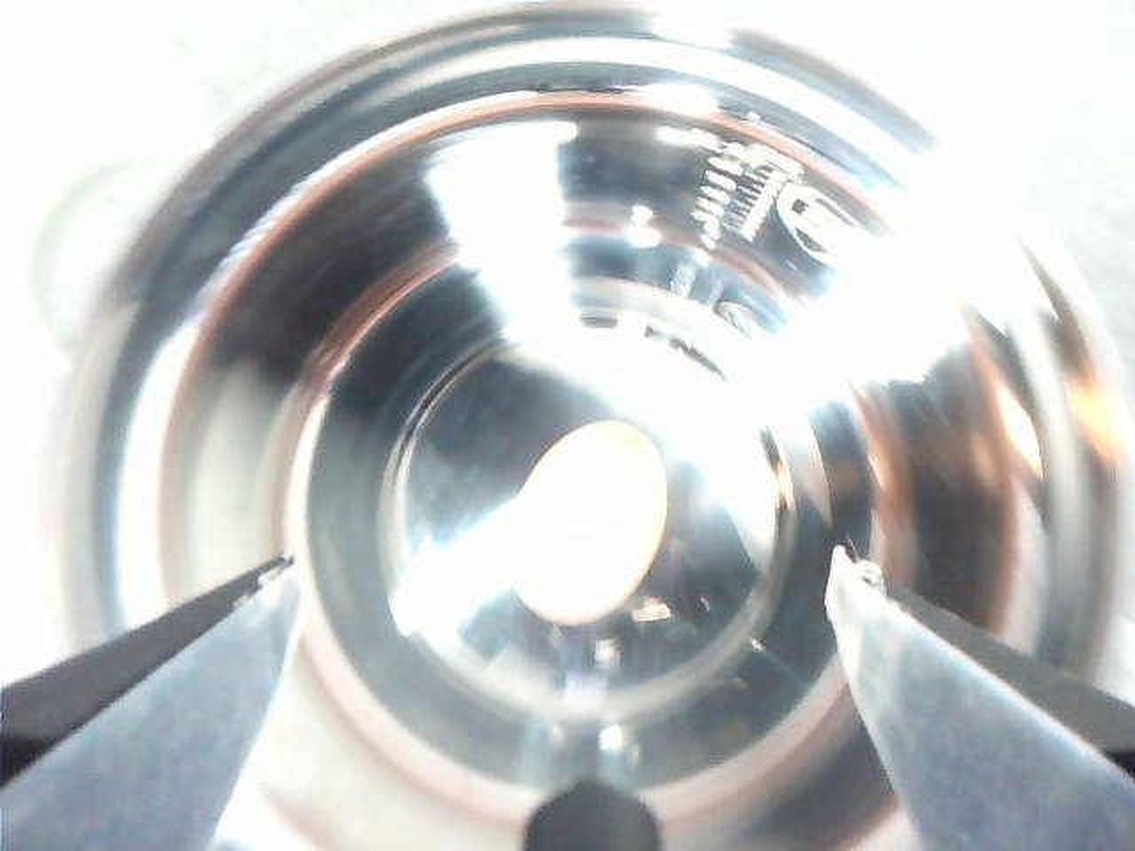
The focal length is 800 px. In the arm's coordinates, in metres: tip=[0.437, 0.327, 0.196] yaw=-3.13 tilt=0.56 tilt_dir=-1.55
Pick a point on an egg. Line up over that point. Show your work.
Egg: pixel (594, 520)
Where the gripper would land: (578, 577)
Offset right in the picture ≈ 0.005 m
Offset up in the picture ≈ 0.020 m
Picture right, in the arm's axes = (cos(yaw), sin(yaw)) = (cos(-3.13), sin(-3.13)) = (-1.000, -0.012)
Picture up, in the arm's axes = (-sin(yaw), cos(yaw)) = (0.012, -1.000)
Move = offset right × picture right + offset up × picture up = 0.005 × (-1.000, -0.012) + 0.020 × (0.012, -1.000) = (-0.005, -0.020) m
New position = tip + move = (0.437, 0.327) + (-0.005, -0.020) = (0.432, 0.307) m
Distance to move = √((-0.005)² + (-0.020)²) = 0.021 m
Lined up to begin with (within 0.02 m)? 0.021 ≥ 0.02, so no
